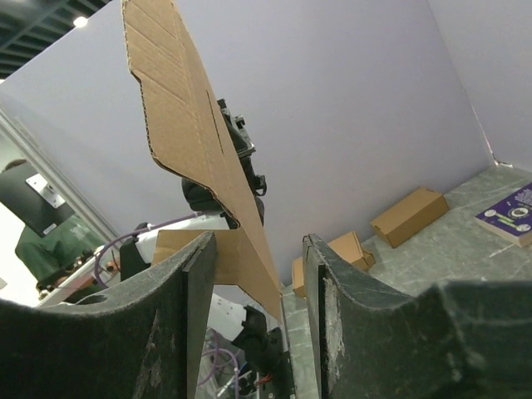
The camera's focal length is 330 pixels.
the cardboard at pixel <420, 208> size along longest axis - 192 millimetres
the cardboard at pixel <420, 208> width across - 98 millimetres
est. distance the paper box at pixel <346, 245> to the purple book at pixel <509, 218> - 371 millimetres
